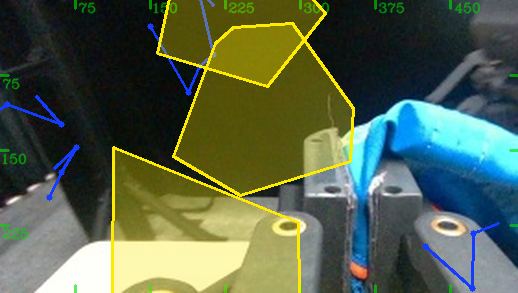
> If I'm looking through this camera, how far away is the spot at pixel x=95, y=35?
4.9ft
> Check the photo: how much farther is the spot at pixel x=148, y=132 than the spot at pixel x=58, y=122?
0.8ft
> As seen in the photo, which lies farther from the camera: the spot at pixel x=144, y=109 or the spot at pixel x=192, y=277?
The spot at pixel x=144, y=109
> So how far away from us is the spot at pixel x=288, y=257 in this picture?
0.2ft
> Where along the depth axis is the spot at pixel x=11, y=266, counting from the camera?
5.9ft
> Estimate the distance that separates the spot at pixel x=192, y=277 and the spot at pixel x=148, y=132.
4.0ft
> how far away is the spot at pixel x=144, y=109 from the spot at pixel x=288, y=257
5.3ft
